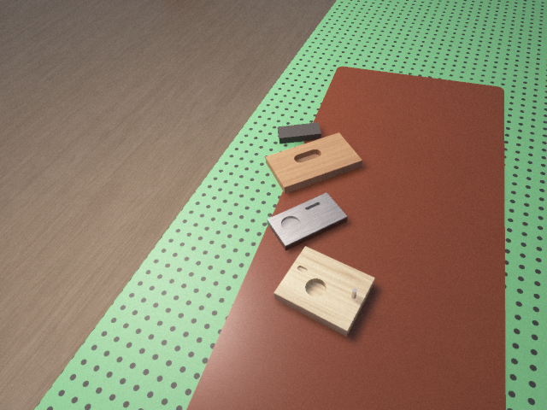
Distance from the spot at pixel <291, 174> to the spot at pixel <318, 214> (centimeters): 7.9
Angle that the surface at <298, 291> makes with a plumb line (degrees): 90
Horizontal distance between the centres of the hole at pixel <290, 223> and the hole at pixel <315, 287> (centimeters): 9.8
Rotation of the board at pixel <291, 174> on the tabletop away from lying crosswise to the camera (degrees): 23
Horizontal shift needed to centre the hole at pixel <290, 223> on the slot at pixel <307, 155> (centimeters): 12.4
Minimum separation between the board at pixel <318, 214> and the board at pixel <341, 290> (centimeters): 1.4
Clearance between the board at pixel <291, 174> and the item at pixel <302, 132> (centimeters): 1.1
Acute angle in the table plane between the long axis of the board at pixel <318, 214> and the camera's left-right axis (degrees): 28
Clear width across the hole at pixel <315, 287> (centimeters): 2.4
